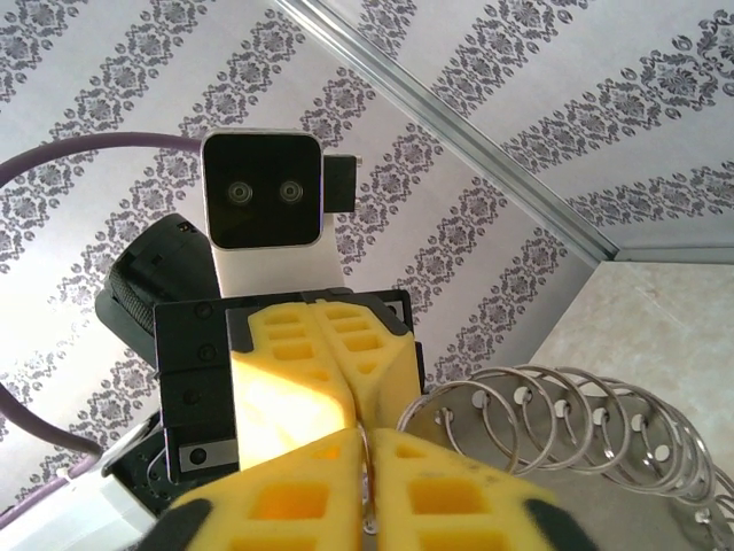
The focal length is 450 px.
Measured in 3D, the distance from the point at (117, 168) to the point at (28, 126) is 13cm.
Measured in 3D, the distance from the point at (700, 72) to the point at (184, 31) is 65cm.
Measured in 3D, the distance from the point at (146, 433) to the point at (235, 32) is 61cm.
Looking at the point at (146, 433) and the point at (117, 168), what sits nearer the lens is the point at (146, 433).
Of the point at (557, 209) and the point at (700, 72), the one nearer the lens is the point at (700, 72).
